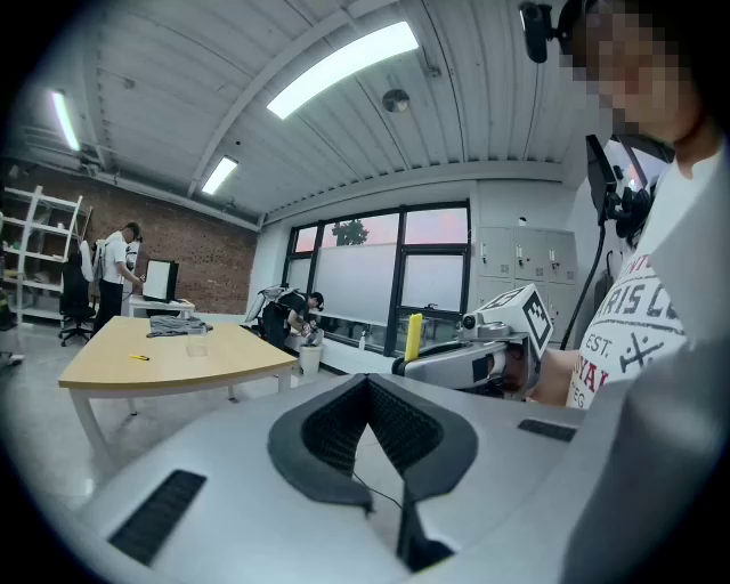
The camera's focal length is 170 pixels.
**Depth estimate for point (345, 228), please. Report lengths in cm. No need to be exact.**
Approximately 305 centimeters.

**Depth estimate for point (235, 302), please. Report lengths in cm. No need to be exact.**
Approximately 364 centimeters.

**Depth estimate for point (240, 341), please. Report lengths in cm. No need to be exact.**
Approximately 94 centimeters.

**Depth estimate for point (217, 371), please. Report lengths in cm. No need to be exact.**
Approximately 53 centimeters.

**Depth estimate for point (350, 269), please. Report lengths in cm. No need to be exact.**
Approximately 289 centimeters.

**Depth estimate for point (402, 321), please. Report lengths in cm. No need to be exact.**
Approximately 236 centimeters.

